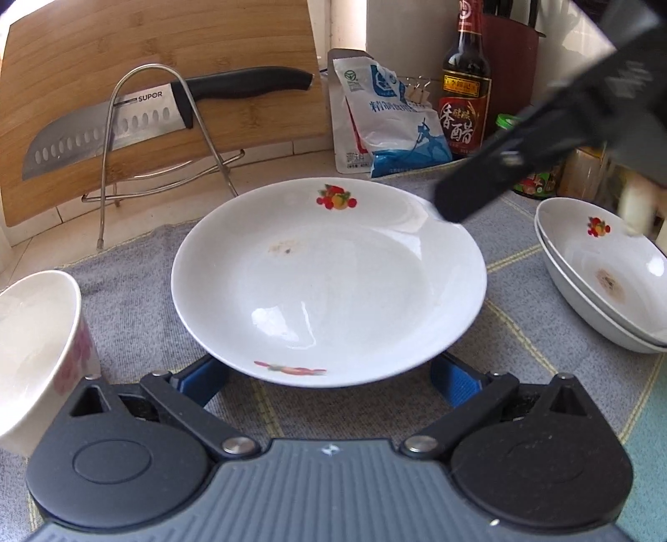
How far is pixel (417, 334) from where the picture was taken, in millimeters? About 147mm
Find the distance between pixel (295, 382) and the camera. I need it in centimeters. About 10.1cm
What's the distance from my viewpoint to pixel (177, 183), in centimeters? About 30.8cm
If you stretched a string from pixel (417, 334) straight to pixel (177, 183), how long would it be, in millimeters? About 301mm
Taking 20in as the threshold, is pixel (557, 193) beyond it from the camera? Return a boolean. False
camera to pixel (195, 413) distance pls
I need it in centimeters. About 6.9cm
